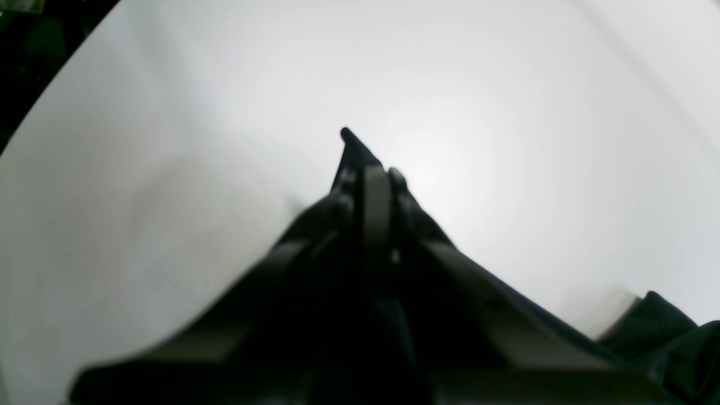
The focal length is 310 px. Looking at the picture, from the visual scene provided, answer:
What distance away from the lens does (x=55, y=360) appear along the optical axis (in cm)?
14.0

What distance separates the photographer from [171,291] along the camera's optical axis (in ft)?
0.500

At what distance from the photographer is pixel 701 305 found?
0.170 meters

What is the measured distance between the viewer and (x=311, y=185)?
0.174 meters

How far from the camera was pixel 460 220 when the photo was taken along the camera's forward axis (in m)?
0.174

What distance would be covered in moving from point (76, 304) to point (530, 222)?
242mm

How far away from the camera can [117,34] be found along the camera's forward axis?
191 millimetres

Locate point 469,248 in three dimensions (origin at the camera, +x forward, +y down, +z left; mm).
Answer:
(170, 24, -57)

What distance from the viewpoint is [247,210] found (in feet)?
0.548

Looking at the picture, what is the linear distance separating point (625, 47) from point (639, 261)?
0.159 m

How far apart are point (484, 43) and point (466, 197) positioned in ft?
0.378

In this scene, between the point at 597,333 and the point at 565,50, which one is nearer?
the point at 597,333

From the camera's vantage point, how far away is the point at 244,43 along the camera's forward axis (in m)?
0.196

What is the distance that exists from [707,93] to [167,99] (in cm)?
36.9

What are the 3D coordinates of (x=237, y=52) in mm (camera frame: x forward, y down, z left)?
(194, -98, 82)

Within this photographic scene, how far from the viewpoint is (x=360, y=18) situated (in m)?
0.208

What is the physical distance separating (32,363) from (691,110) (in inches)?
16.38

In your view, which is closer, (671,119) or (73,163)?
(73,163)

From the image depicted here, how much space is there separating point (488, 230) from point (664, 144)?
0.143 meters

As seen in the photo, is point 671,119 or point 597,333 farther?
point 671,119

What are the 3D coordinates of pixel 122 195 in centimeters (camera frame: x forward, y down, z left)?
(16.4, -0.6, 13.2)
